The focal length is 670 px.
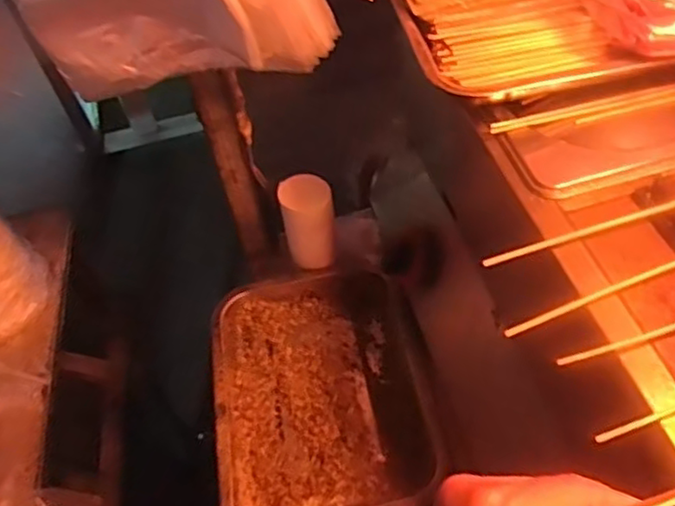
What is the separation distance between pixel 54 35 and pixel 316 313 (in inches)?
14.37

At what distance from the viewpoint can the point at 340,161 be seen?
82.2 cm

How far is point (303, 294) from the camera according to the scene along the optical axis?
730mm

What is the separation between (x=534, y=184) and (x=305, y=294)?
348 millimetres

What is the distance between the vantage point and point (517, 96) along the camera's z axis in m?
0.47

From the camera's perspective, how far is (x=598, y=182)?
1.403 feet

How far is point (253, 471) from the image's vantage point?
2.011 ft

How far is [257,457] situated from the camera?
2.037ft

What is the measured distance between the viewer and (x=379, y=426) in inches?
25.04

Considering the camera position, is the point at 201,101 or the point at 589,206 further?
the point at 201,101

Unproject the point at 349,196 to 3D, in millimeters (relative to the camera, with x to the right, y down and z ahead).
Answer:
(17, -72, 839)

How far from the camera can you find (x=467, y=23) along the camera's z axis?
49.3 centimetres

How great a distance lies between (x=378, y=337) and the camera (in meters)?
0.69

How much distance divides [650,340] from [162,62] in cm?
39.8

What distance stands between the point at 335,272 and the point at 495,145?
12.23 inches

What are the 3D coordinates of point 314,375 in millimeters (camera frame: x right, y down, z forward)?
(-20, 113, 670)

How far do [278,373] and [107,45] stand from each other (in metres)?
0.34

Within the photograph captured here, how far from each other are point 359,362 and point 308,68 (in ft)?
1.01

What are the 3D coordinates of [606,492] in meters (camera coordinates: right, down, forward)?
(0.117, 0.103, 0.297)
